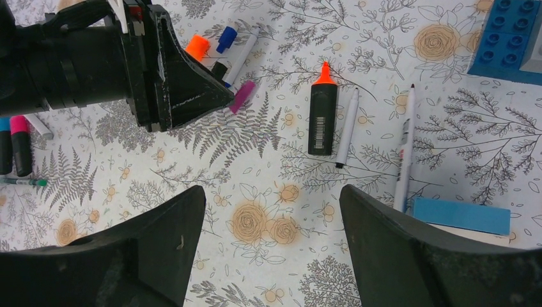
the orange-tipped highlighter seen at <324, 89> distance from viewpoint (centimeters) = 28
closer to viewer the pink cap seen at <21, 125> vs the pen seen at <355, 102> = pen
the pink cap seen at <21, 125> to the orange-tipped highlighter seen at <324, 89> straight line (centimeters) = 51
